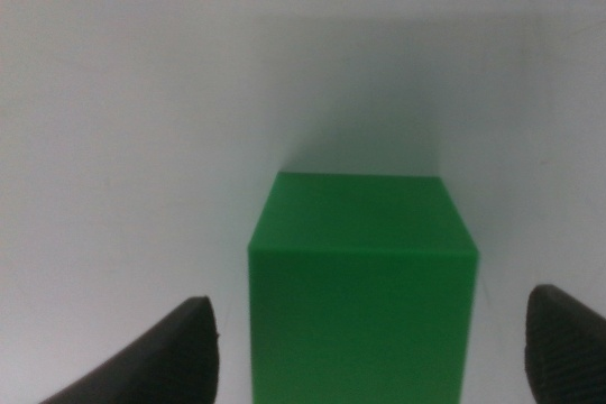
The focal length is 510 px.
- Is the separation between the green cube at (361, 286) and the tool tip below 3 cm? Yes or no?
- yes
